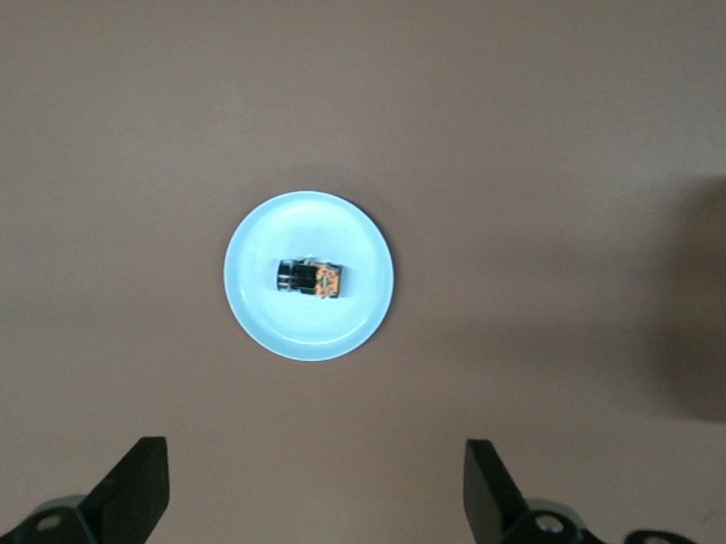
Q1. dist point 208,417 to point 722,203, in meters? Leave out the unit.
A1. 0.601

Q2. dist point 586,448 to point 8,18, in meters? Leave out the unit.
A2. 0.799

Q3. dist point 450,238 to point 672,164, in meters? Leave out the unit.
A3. 0.230

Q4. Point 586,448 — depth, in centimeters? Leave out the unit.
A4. 55.6

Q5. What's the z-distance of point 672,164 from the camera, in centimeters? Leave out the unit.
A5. 50.8

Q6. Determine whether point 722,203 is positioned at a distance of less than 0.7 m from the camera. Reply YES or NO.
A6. YES.

